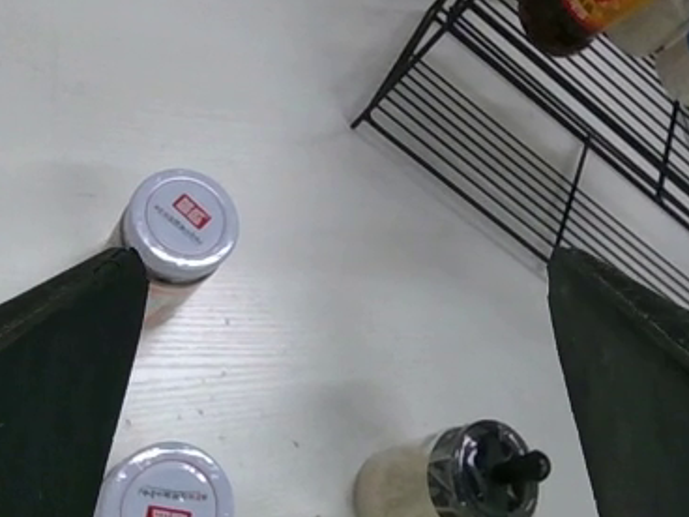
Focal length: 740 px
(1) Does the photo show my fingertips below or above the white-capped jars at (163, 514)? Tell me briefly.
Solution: In the photo, the fingertips are above the white-capped jars at (163, 514).
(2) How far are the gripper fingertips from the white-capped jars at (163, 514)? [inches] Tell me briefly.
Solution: Measured from the fingertips, the white-capped jars at (163, 514) is 9.1 in away.
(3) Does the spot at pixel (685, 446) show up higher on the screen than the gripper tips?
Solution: No.
